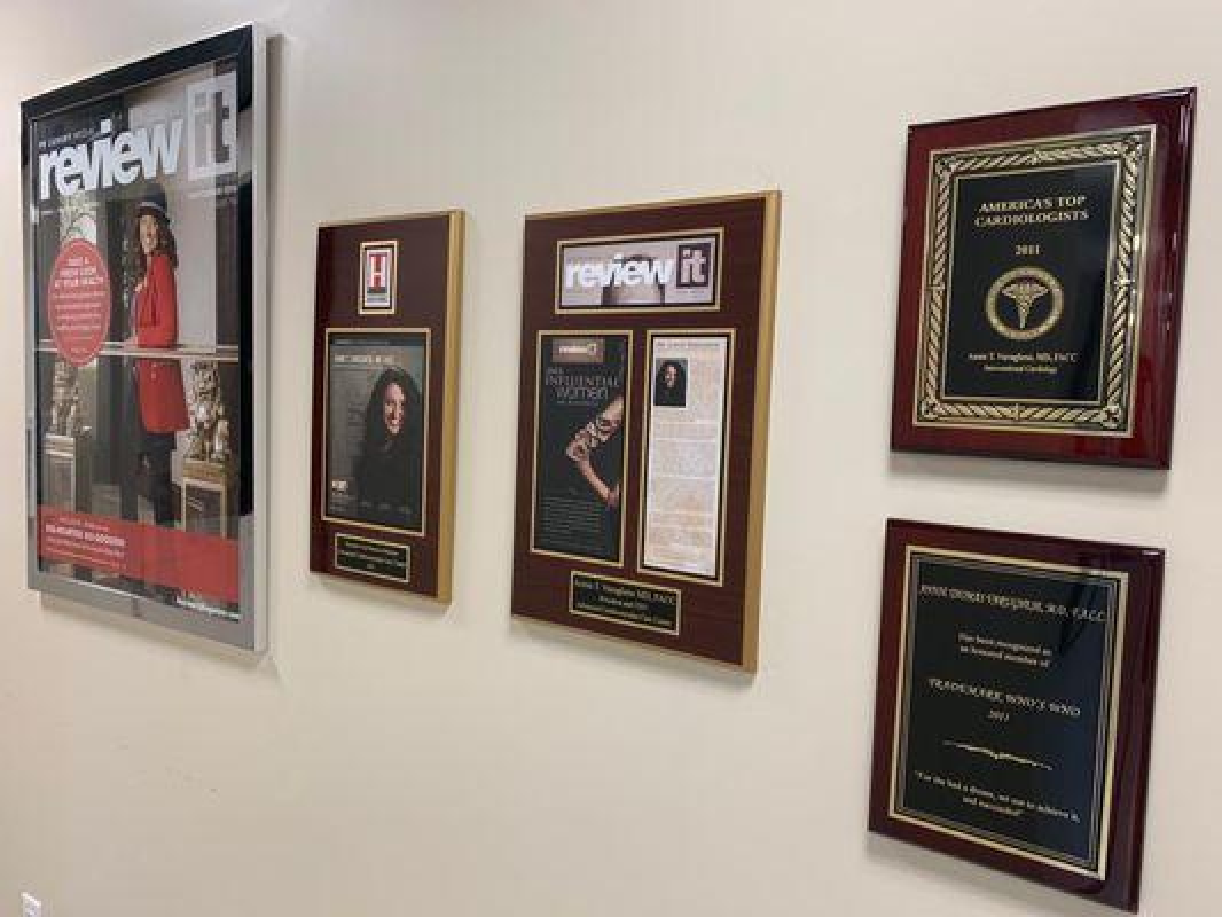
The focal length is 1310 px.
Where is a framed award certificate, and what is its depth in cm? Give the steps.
Pixel: (647, 422)
Opposite edges: (643, 643), (656, 207)
Apparent span = sqrt((656 - 643)**2 + (643 - 207)**2) = 436 px
Physical span ~ 57.7 cm
Distance = focal length * physical span / apparent span = 1310 * 57.7 / 436 = 173.4 cm
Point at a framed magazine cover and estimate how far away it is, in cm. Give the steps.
Pixel: (150, 338)
Opposite edges: (150, 58), (150, 617)
Apparent span = 617 - 58 = 559 px
Physical span ~ 100.0 cm
Distance = focal length * physical span / apparent span = 1310 * 100.0 / 559 = 234.3 cm
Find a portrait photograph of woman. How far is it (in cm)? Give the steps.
Pixel: (377, 429)
Opposite edges: (374, 333), (377, 526)
Apparent span = sqrt((377 - 374)**2 + (526 - 333)**2) = 193 px
Physical span ~ 29.7 cm
Distance = focal length * physical span / apparent span = 1310 * 29.7 / 193 = 201.6 cm
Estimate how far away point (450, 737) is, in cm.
197.8
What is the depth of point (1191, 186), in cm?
139.6
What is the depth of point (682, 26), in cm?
170.4
